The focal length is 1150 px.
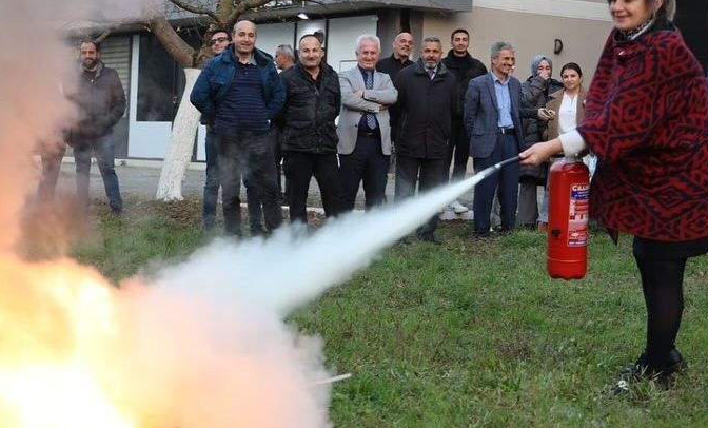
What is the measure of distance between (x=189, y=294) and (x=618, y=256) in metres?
6.67

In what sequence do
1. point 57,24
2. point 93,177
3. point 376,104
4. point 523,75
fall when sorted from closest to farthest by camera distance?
1. point 57,24
2. point 376,104
3. point 93,177
4. point 523,75

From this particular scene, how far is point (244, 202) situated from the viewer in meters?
16.9

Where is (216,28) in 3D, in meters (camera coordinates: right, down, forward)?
(-1.80, -2.42, 15.00)

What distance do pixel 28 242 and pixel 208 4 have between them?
44.4ft

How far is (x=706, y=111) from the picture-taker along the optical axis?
6.10 metres

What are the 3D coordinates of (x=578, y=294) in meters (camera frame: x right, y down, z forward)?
(1.79, 0.64, 9.33)

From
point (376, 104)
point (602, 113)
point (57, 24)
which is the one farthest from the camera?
point (376, 104)

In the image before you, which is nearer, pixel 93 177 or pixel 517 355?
pixel 517 355

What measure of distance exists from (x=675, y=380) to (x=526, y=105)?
7.54m

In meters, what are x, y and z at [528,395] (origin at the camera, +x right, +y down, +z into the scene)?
(0.90, 0.94, 6.02)

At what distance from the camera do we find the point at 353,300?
28.3ft

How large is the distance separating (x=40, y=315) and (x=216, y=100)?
688 cm

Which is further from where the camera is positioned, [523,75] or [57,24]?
[523,75]

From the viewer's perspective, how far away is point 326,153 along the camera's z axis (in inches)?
451

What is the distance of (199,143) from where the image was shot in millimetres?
31507

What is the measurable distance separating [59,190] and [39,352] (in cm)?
238

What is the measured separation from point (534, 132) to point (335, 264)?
318 inches

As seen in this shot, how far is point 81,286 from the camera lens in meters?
4.95

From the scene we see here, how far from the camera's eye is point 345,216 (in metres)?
6.91

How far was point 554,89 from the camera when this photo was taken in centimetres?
1389

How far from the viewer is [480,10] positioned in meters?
26.5
